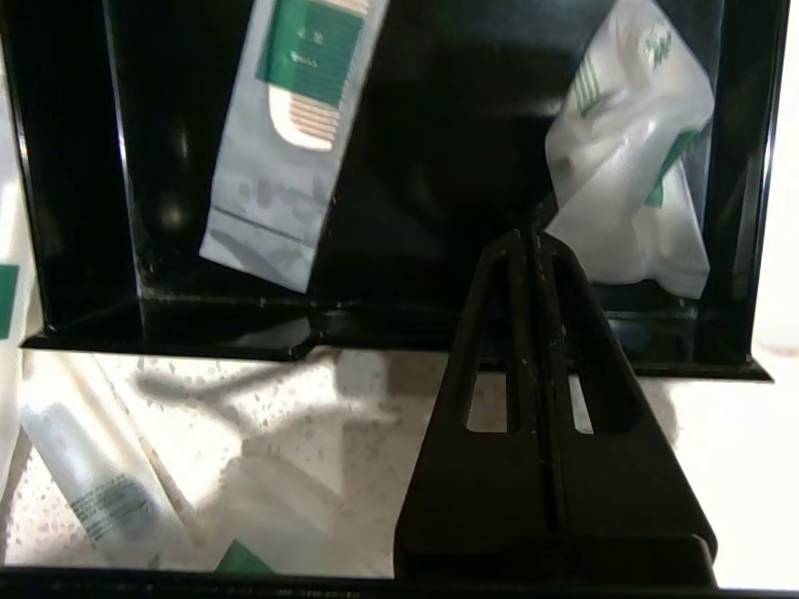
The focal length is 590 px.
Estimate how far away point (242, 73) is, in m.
0.19
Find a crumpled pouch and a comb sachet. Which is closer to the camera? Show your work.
Crumpled pouch: pixel (632, 184), depth ~ 16.1 cm
Comb sachet: pixel (300, 120), depth ~ 18.8 cm
Depths: 16.1 < 18.8
Answer: crumpled pouch
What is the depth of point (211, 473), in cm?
23.0
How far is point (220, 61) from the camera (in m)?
0.19
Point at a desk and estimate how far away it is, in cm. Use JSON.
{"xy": [277, 417], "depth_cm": 22.3}
